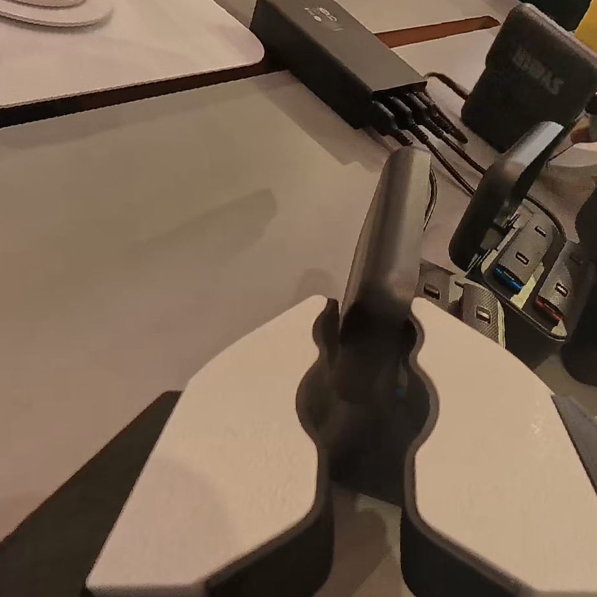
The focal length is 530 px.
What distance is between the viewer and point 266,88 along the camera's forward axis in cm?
33.4

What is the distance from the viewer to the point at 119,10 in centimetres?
32.4

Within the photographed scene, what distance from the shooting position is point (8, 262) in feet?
0.647

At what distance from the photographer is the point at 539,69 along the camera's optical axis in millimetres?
354

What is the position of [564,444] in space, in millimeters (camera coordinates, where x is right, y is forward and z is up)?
(43, 77, -23)

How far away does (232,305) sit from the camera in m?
0.216

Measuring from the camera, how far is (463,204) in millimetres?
328

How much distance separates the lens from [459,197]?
0.331m

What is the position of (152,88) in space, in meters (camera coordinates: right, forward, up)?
(-0.071, 0.295, 0.105)

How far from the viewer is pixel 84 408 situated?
171 millimetres

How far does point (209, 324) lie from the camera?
0.677 ft
